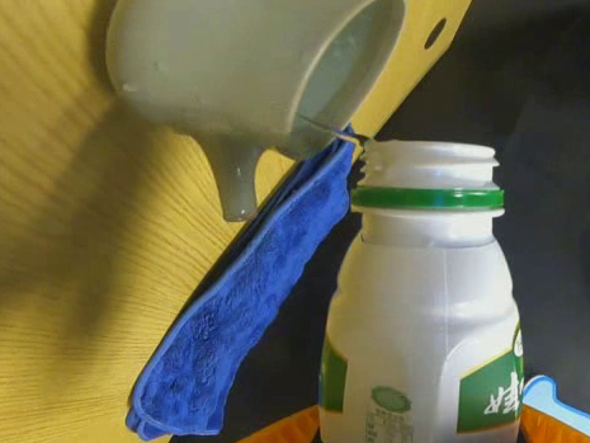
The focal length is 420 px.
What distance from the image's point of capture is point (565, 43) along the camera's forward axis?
19.27 inches

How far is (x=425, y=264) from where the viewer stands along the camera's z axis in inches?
3.25

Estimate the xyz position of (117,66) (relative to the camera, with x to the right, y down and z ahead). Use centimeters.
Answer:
(-5.2, -4.7, 9.7)

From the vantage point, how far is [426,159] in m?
0.08

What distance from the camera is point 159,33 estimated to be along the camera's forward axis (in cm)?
8.7

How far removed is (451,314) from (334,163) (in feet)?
0.86

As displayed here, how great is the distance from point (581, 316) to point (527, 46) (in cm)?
48.0

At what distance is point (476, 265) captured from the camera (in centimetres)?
8.1

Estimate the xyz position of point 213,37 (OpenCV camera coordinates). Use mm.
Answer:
(-22, -47, 84)

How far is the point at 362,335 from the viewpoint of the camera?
8.7cm

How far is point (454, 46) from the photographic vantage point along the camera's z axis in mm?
544

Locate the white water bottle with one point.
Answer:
[419,338]

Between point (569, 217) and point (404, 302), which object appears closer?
point (404, 302)

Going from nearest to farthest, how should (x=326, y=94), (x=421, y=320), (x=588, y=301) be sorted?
(x=421, y=320) < (x=326, y=94) < (x=588, y=301)

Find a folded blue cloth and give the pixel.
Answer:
[235, 306]

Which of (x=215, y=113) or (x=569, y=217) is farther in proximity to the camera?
(x=569, y=217)

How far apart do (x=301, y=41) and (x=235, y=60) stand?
0.02 meters

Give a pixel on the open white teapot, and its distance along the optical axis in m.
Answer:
(248, 39), 0.081 m

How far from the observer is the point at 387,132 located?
0.57 meters

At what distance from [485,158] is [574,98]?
23.83 inches
